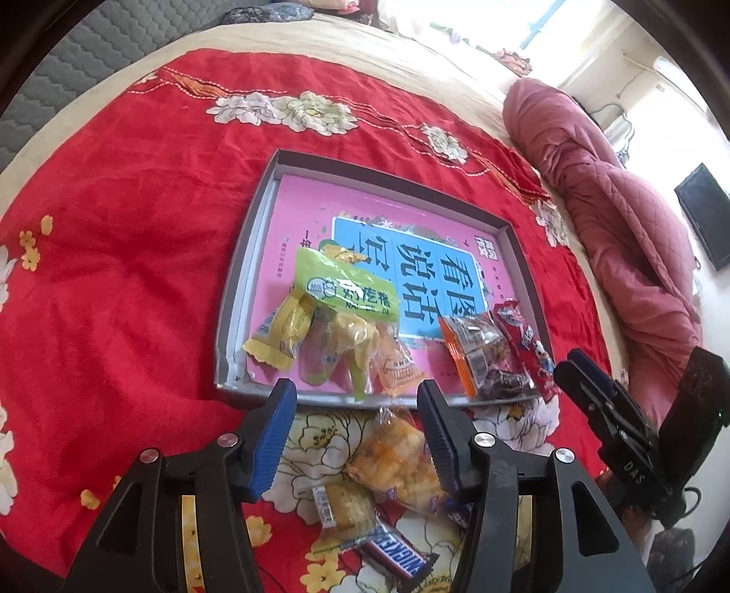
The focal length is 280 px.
Estimate the camera's range to the grey tray at (246,255). Report lengths in cm. Roughly is fine. 20
What distance is the yellow candy at (280,330) from the camera at in cm? Roughly is fine. 17
Is the small cake pack at (344,506) nearer to the point the photo was taken from than the green-topped snack bag at (344,292)? yes
How far apart, point to point, are the red packet at (524,346) and the grey tray at (246,255) in cm? Roughly is fine. 26
how far behind the orange puffed-snack bag at (394,456), depth-wise, is the red packet at (524,346) in cm? Roughly is fine. 10
What distance separates the spot at pixel (452,124) from the camera in cm? Roughly is fine. 45
